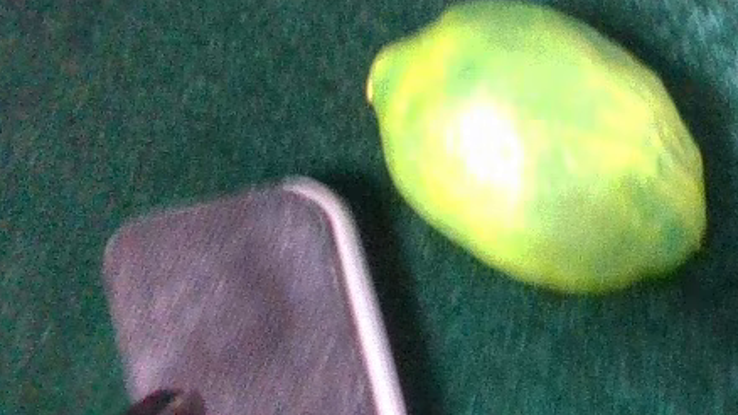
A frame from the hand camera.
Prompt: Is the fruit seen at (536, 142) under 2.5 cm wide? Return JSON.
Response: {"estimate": false}

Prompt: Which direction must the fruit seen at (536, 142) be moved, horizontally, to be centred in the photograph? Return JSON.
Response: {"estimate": "left"}

